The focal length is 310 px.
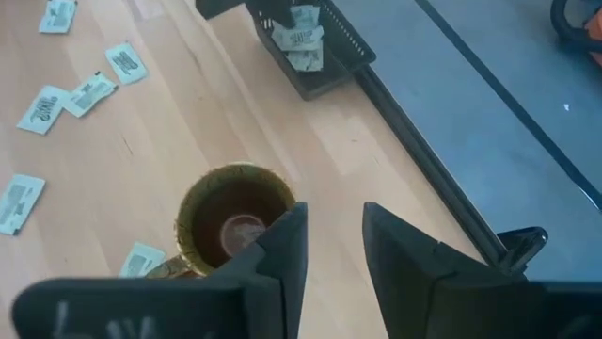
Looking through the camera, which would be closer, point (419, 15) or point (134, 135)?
point (134, 135)

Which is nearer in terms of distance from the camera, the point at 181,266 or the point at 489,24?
the point at 181,266

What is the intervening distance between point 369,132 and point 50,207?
394 millimetres

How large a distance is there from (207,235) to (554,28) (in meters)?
2.38

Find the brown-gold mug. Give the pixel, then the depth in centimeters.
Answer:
(230, 226), 34.2 centimeters

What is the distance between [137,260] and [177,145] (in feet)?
0.46

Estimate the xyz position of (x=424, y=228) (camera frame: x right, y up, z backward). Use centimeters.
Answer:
(15.9, -7.8, -38.1)

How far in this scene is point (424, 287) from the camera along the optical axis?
61mm

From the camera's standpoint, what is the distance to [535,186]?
1.45 meters

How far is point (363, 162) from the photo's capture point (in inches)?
15.82

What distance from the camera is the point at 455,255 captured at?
0.07 m

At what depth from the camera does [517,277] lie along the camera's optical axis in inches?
13.89

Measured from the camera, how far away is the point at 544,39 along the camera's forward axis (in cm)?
181.7

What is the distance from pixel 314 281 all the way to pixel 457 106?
4.933 ft

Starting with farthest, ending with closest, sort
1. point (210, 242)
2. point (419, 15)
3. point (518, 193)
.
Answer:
1. point (419, 15)
2. point (518, 193)
3. point (210, 242)

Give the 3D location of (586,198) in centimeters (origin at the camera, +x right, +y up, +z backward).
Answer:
(140.7, -15.5, -146.6)

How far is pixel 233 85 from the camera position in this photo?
0.42m

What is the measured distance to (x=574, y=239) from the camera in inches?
54.16
